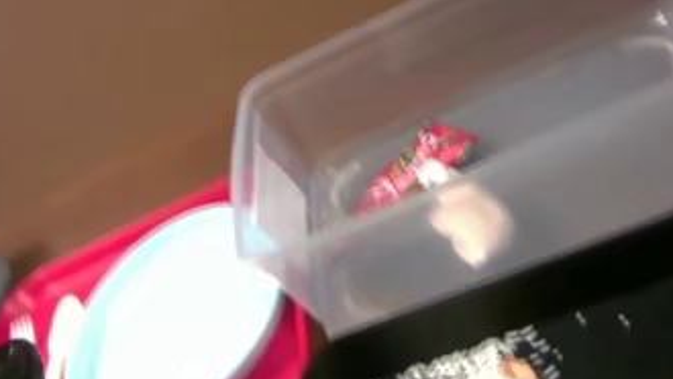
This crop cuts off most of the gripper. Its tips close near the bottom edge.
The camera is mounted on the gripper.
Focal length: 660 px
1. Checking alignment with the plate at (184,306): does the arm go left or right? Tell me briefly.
The plate at (184,306)? left.
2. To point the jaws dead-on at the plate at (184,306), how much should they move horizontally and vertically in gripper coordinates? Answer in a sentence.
Move 133 mm to the left and 250 mm down.
